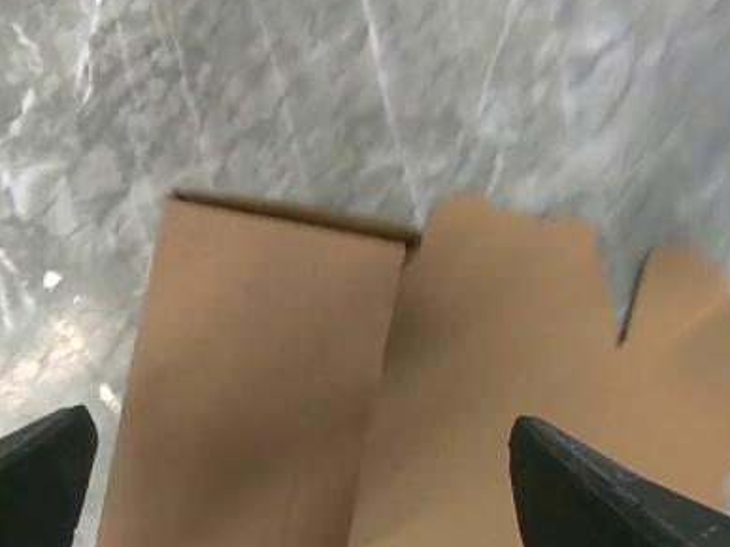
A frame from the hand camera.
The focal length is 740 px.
the surface at (334, 219) depth value	18.0 centimetres.
farther item, the surface at (10, 51) vs the surface at (234, 400)	The surface at (10, 51).
measured depth of the surface at (621, 168)	31.2 centimetres.
nearer item, the surface at (298, 276) vs the surface at (400, 217)	The surface at (298, 276).
the surface at (334, 219) / the surface at (400, 217) distance	11.4 centimetres.
